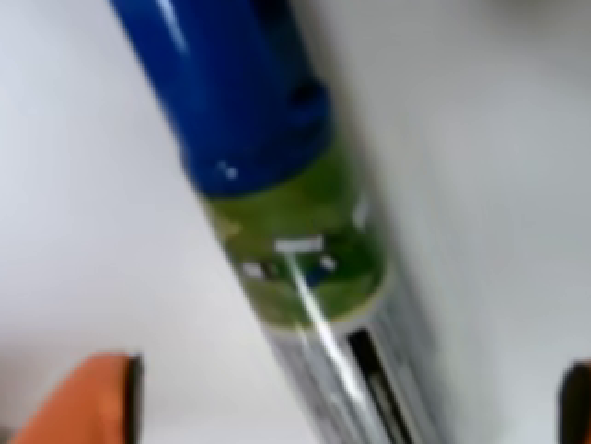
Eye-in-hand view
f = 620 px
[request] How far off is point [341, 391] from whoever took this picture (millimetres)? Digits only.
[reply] 87
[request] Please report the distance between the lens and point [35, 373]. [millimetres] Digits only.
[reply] 108
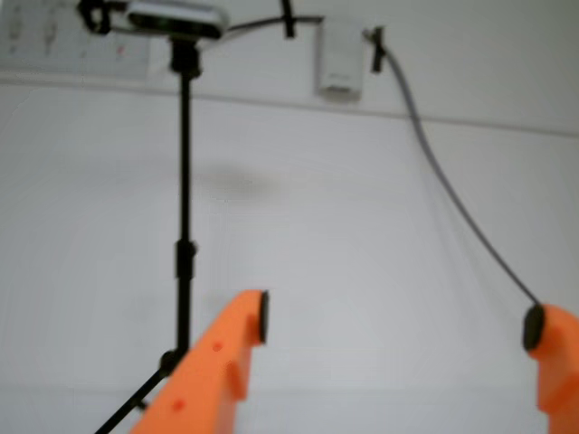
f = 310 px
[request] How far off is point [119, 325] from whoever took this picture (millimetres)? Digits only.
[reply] 397
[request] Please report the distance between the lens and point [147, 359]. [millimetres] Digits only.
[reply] 397
